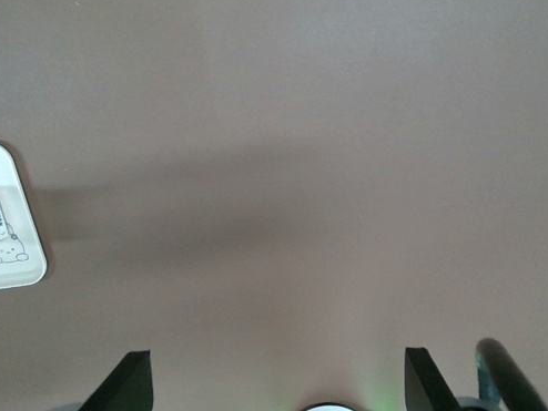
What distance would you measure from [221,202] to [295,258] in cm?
13.9

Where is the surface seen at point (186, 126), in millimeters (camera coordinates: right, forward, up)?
(-119, 601, 109)

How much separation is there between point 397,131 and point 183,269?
0.376m

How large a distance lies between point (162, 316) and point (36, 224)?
231 mm

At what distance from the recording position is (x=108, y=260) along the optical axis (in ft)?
2.191

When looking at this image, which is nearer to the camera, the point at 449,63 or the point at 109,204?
the point at 449,63

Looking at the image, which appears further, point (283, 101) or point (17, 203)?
point (17, 203)

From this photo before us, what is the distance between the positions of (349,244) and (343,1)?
0.334 meters

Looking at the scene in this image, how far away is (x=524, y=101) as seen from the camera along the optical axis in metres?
0.557

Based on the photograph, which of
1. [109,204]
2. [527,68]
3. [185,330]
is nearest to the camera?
[527,68]

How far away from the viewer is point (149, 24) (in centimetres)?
56.5

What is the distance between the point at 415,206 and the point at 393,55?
8.40 inches

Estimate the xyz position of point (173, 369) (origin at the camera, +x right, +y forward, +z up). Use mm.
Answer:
(-164, 718, -269)

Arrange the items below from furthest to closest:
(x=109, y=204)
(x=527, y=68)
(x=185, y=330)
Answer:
(x=185, y=330) → (x=109, y=204) → (x=527, y=68)

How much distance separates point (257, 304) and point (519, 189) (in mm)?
425

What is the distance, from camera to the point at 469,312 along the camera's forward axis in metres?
0.654

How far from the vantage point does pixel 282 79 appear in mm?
573

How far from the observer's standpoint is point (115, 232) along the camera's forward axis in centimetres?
65.3

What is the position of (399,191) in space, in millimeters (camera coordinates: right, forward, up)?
(181, 606, 21)

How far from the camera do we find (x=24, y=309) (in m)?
0.702

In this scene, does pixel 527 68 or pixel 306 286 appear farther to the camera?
pixel 306 286

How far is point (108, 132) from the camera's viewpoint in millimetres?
610

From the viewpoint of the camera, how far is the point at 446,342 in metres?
0.672
